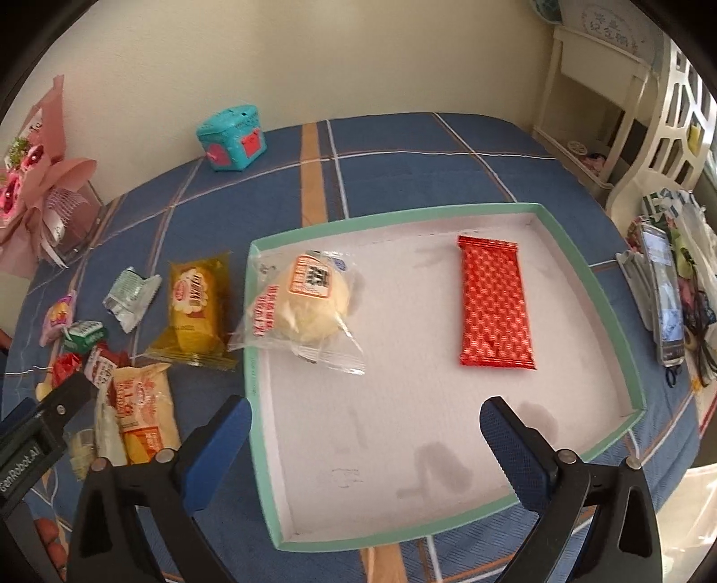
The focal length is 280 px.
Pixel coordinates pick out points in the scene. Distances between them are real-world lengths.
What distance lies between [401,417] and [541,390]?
0.364 ft

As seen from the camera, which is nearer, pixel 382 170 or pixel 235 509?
pixel 235 509

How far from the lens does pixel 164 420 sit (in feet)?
0.524

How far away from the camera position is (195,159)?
387mm

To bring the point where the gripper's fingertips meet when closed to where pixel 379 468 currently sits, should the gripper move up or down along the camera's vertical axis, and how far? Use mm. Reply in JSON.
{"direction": "down", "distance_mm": 62}

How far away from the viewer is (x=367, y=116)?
40.3 cm

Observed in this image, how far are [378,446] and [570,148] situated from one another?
71.2cm

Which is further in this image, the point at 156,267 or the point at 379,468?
the point at 156,267

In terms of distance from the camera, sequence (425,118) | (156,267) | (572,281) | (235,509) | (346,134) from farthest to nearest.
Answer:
(425,118)
(346,134)
(156,267)
(572,281)
(235,509)

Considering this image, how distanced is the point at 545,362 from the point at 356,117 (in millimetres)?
479

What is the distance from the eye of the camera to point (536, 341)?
19.3 centimetres

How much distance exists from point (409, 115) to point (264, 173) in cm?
28.9

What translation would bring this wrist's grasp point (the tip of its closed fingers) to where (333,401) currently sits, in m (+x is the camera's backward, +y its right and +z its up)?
(-0.052, -0.022, -0.022)

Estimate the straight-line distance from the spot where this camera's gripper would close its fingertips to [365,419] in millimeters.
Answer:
56

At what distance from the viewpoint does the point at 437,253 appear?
0.779ft

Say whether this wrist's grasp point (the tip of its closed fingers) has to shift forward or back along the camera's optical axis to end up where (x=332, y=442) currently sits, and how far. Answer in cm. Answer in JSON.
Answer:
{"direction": "forward", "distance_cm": 3.9}

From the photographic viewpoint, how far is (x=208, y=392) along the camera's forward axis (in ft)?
0.616

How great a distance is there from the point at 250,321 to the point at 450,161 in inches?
12.68

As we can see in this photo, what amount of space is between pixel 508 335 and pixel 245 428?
182 millimetres

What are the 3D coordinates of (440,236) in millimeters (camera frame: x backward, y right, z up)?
(-247, 73, 75)

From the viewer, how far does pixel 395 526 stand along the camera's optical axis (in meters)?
0.139

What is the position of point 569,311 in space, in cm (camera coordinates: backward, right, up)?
(-20.3, 19.0, 0.4)

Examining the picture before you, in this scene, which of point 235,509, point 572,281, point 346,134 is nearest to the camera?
point 235,509

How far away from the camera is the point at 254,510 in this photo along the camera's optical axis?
0.476 feet

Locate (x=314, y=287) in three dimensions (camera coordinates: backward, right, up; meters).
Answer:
(-0.164, -0.029, 0.017)

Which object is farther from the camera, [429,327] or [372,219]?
[372,219]

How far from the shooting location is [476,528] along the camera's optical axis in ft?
0.432
